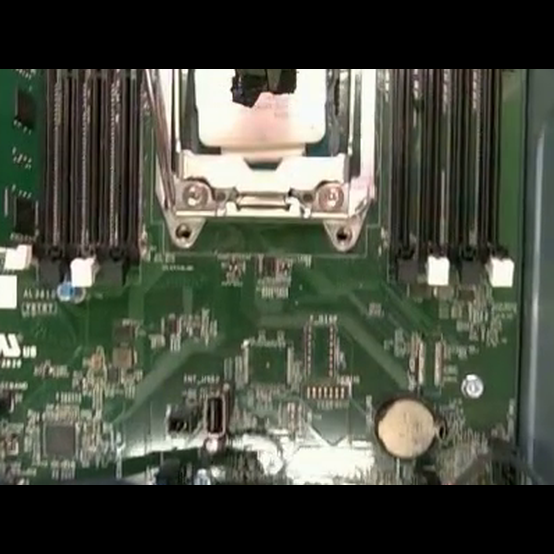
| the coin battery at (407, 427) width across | 2 cm |
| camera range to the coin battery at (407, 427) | 19 cm |
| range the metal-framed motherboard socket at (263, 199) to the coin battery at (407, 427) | 9 cm |
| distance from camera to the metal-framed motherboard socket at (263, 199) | 19 cm |
